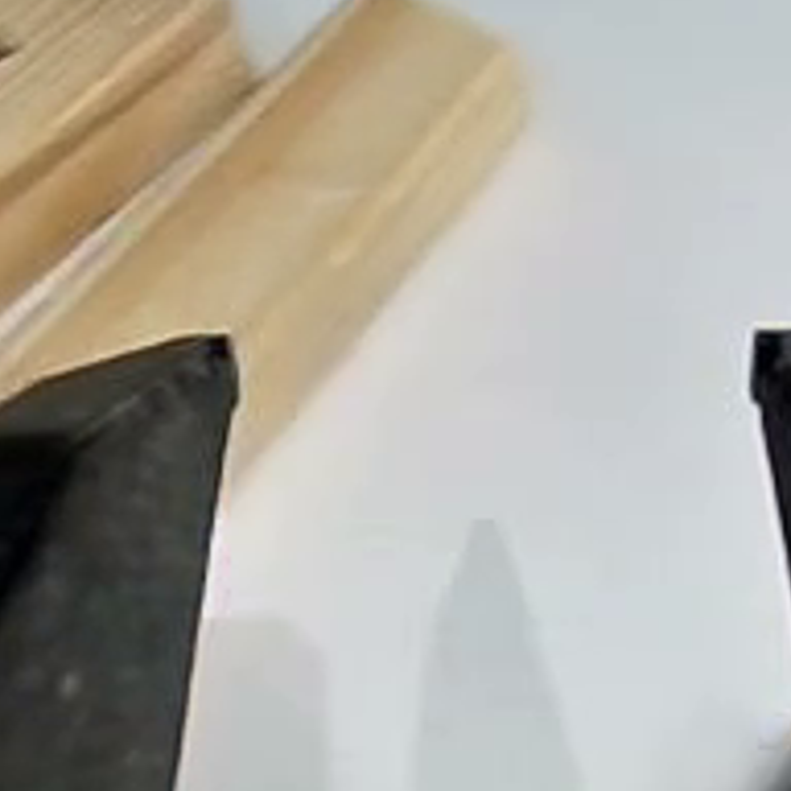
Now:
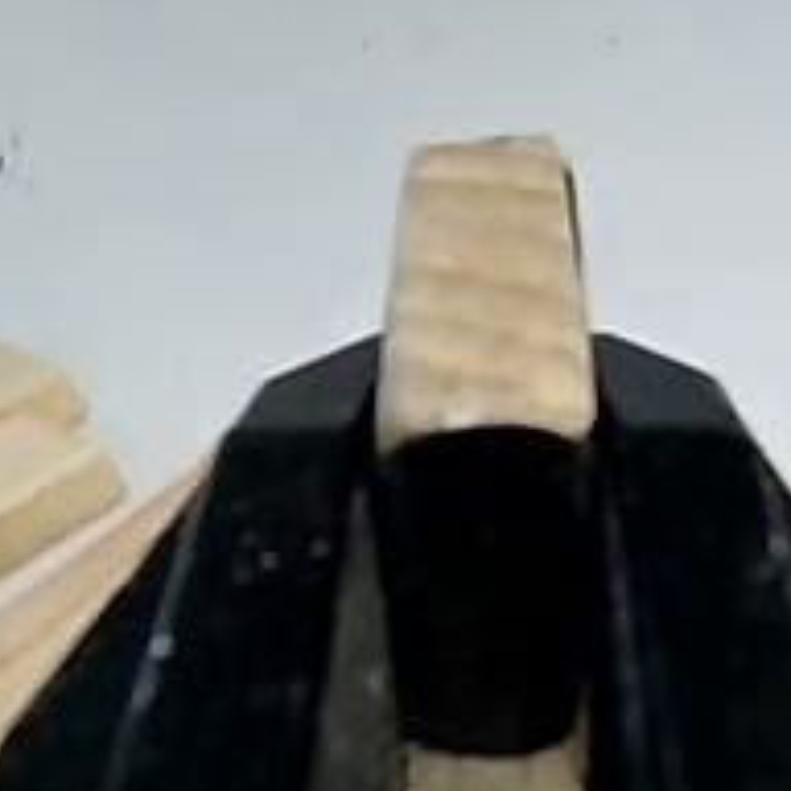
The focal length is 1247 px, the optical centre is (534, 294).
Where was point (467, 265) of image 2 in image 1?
moved
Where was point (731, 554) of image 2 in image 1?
on the gripper
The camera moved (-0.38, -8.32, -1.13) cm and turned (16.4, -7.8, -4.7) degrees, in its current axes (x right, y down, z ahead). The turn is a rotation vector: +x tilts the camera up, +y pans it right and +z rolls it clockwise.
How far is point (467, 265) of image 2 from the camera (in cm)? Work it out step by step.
Same point in image 1: it moved, so can't triangulate
Depth: about 8.8 cm
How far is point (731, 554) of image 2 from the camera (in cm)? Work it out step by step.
Same point in image 1: it moves with the camera, so can't triangulate
Depth: about 7.0 cm
